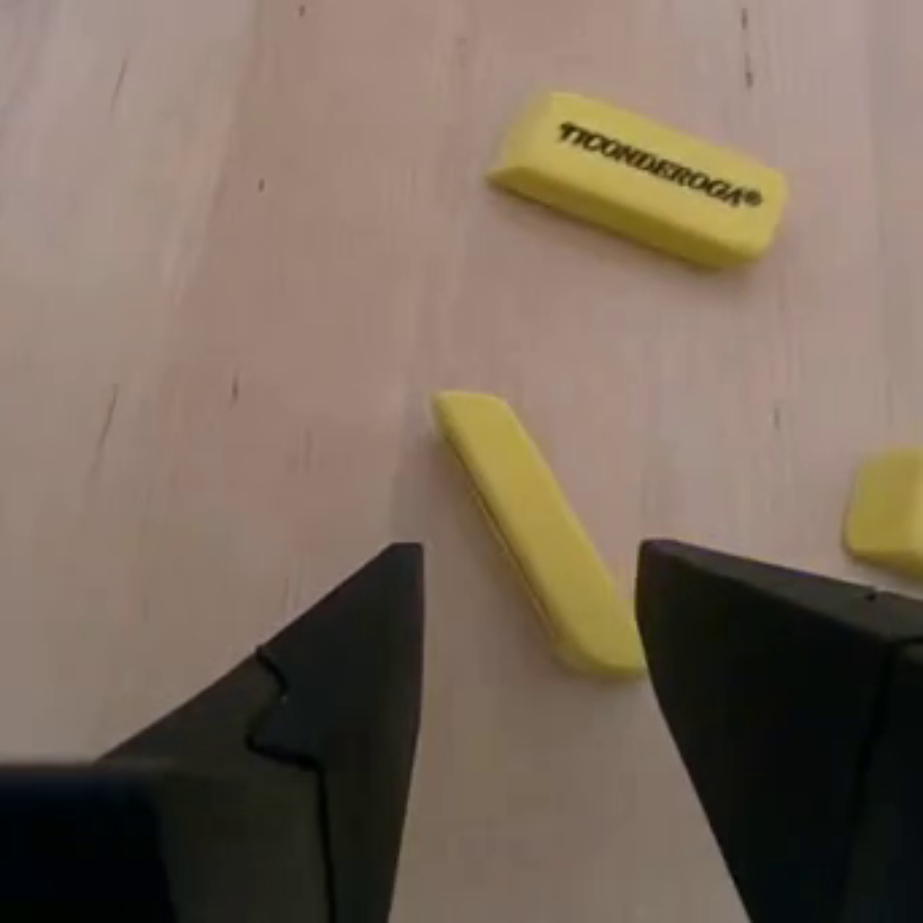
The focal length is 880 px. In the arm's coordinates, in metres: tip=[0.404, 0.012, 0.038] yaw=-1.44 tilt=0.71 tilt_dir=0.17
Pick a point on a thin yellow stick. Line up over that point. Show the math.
Thin yellow stick: at (535, 530)
Where the gripper would land: (528, 633)
Offset right in the image: about 0.001 m
Offset up in the image: about 0.016 m
Image right, in the arm's axes = (cos(yaw), sin(yaw)) = (cos(-1.44), sin(-1.44)) = (0.130, -0.991)
Image up, in the arm's axes = (-sin(yaw), cos(yaw)) = (0.991, 0.130)
Move = offset right * image right + offset up * image up = 0.001 * (0.130, -0.991) + 0.016 * (0.991, 0.130) = (0.016, 0.001) m
New position = tip + move = (0.404, 0.012) + (0.016, 0.001) = (0.420, 0.013) m
Distance to move = sqrt(0.016^2 + 0.001^2) = 0.016 m
Already lined up (within 0.02 m)? 0.016 < 0.02, so yes
